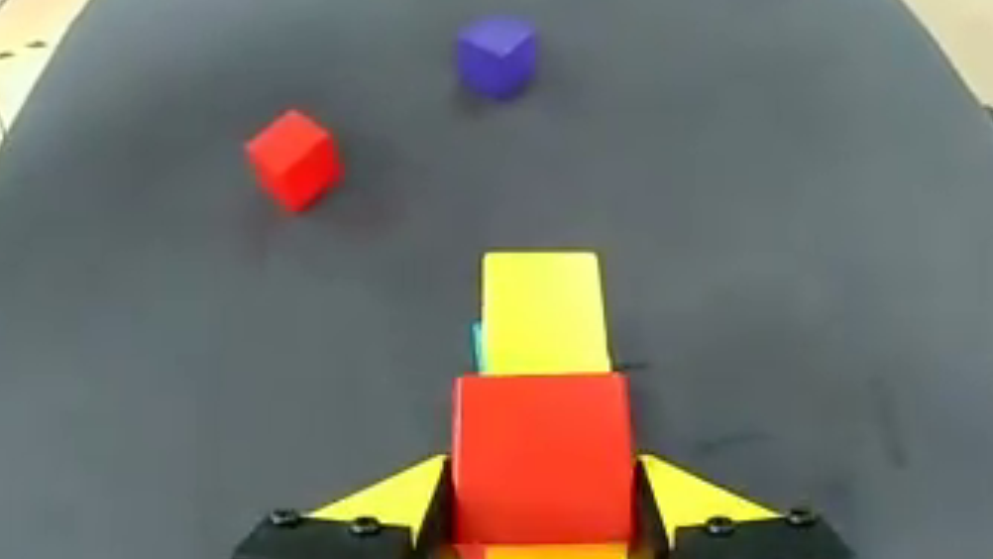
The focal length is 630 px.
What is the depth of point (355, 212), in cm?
27.9
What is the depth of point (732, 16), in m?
0.389
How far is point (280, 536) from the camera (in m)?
0.073
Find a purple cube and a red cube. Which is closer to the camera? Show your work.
Purple cube: at (497, 52), depth ≈ 31.0 cm
Red cube: at (298, 162), depth ≈ 26.1 cm
Depths: 26.1 < 31.0
Closer: red cube
